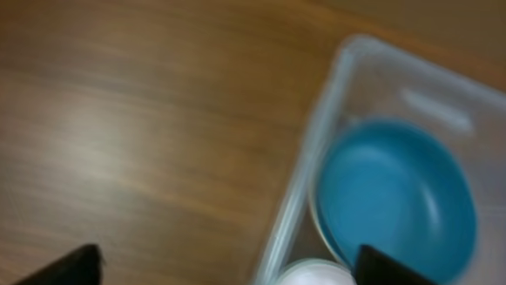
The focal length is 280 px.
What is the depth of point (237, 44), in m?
0.441
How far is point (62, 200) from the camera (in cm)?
36.2
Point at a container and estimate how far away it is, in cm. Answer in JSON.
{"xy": [384, 84], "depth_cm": 44.8}
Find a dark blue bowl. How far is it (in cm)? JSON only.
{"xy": [392, 204], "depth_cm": 37.5}
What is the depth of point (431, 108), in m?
0.446
